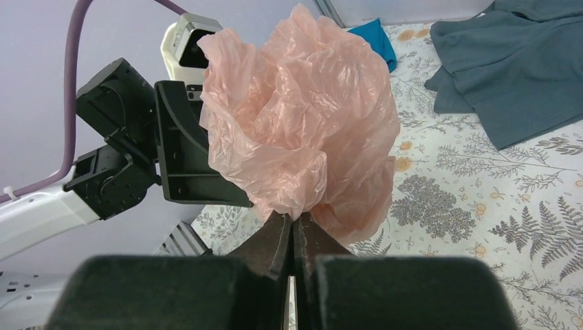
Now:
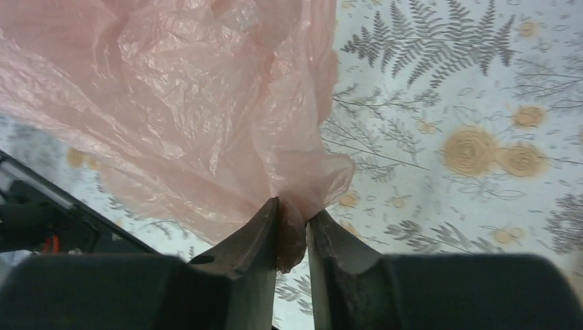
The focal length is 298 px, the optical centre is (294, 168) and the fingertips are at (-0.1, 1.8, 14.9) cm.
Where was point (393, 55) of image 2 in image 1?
[543, 246]
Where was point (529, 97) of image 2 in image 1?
out of view
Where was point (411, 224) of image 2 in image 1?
out of view
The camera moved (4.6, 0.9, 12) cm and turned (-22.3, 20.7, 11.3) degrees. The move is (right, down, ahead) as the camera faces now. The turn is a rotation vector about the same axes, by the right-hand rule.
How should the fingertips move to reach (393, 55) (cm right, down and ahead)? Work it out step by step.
In image 1: (543, 246)
Lens distortion: small
Without the rotation = (543, 246) rotated by (22.3, -20.7, -11.3) degrees = (396, 93)
Shift in y = 93 − 55 = 38 px
Pixels from centre = 93 − 168 = -75 px
Depth = (focal length × move down − pixels from centre × move ahead) / shift = (298 × 0.9 − (-75) × 12) / 38 = (268.2 − (-900)) / 38 = 1168.2 / 38 = 30.7 cm
Right of the camera = (x − centre x) × depth / focal length = (393 − 294) × 30.7 / 298 = 10.2 cm
Down from the camera = (y − centre y) × depth / focal length = (55 − 168) × 30.7 / 298 = -11.6 cm
From the fingertips = (right, down, depth) − fingertips = (10.2, -11.6, 30.7) − (-0.1, 1.8, 14.9) = (10.3, -13.4, 15.8) cm
Would closing now pinch that exact spot? no
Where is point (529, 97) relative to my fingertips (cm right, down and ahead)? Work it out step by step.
In image 1: out of view, so can't triangulate
Estimated depth ≈ 25.7 cm
Right of the camera ≈ 20.5 cm
Down from the camera ≈ -6.2 cm
From the fingertips = (right, down, depth) − fingertips = (20.5, -6.2, 25.7) − (-0.1, 1.8, 14.9) = (20.6, -8.0, 10.8) cm
Would closing now pinch that exact spot? no
